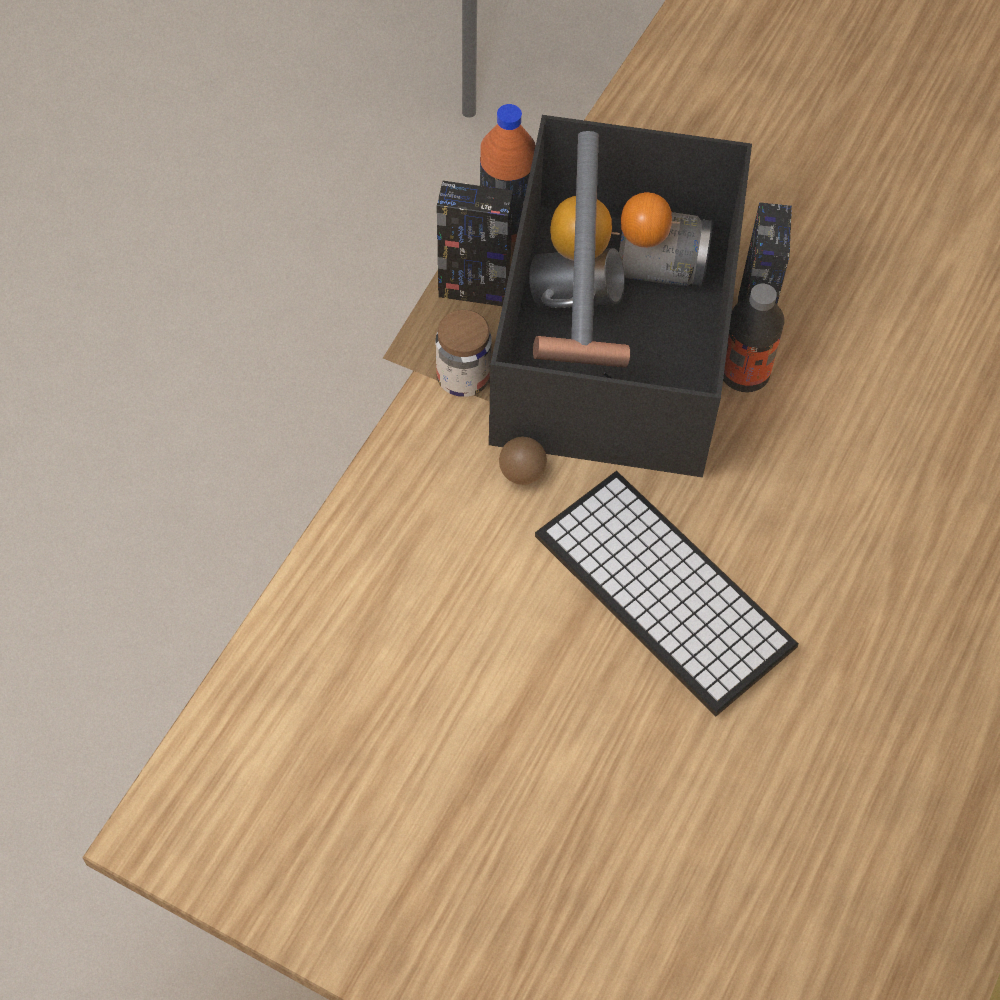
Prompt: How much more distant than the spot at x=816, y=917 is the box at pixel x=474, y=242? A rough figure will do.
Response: 0.3 m

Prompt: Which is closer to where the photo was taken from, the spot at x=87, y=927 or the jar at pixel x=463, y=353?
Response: the jar at pixel x=463, y=353

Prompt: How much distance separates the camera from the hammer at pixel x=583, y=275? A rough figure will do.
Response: 2.0 m

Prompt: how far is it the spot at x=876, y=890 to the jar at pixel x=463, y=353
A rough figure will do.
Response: 0.8 m

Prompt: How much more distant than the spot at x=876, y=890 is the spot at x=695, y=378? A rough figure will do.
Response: 0.3 m

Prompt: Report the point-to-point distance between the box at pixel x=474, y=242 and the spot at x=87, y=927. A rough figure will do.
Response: 1.2 m

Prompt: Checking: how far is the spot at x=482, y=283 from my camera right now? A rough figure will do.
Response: 2.2 m

